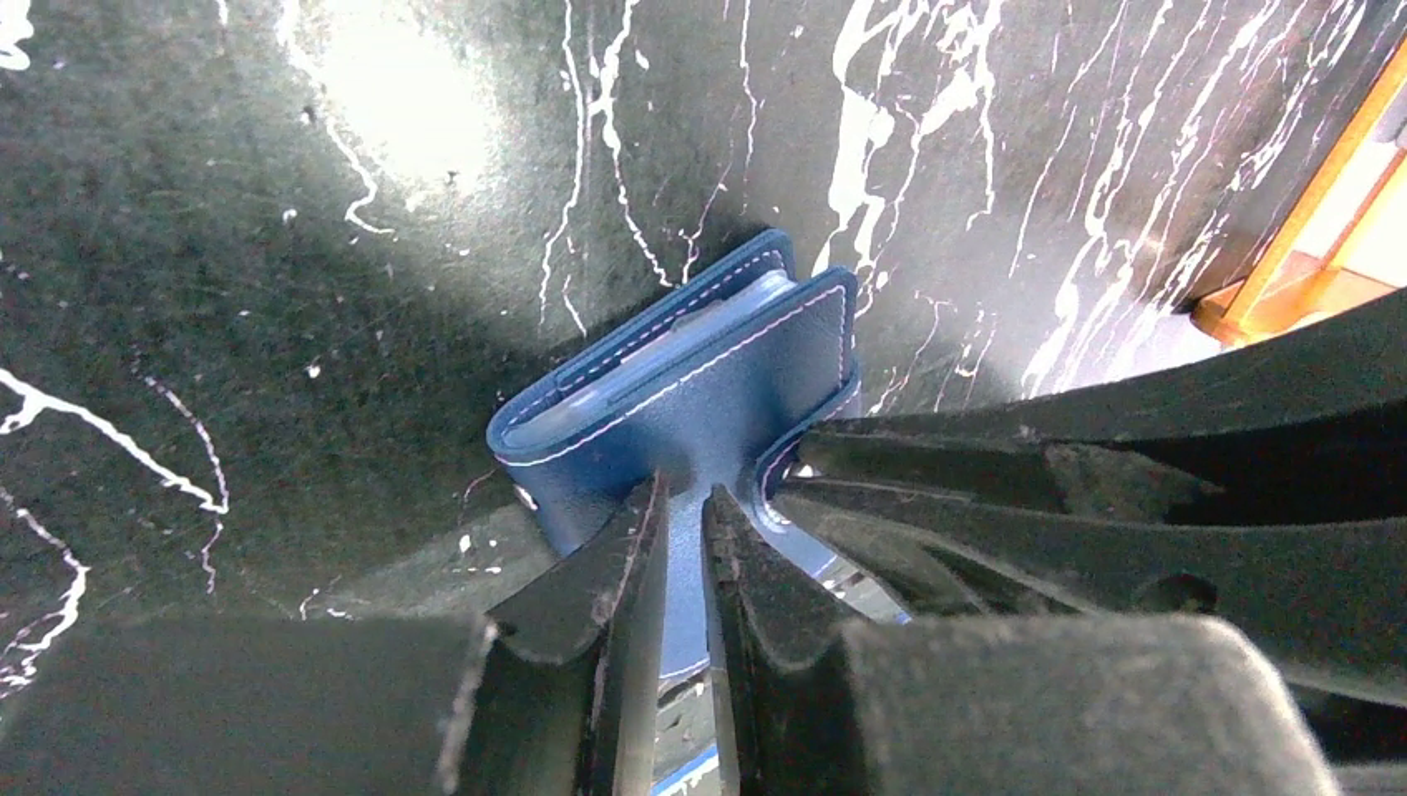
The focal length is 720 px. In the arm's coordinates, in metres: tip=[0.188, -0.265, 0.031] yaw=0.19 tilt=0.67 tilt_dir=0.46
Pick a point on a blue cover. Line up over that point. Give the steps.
Blue cover: pixel (715, 410)
Going straight down, the gripper lands at: (674, 485)
Offset right in the image: about 0.010 m
Offset up in the image: about 0.015 m
Image right, in the arm's axes = (cos(yaw), sin(yaw)) = (cos(0.19), sin(0.19)) = (0.982, 0.189)
Image up, in the arm's axes = (-sin(yaw), cos(yaw)) = (-0.189, 0.982)
Move = offset right * image right + offset up * image up = 0.010 * (0.982, 0.189) + 0.015 * (-0.189, 0.982) = (0.007, 0.017) m
New position = tip + move = (0.188, -0.265) + (0.007, 0.017) = (0.195, -0.248) m
Distance to move = sqrt(0.007^2 + 0.017^2) = 0.018 m
Lined up before moving (within 0.02 m)? 0.018 < 0.02, so yes
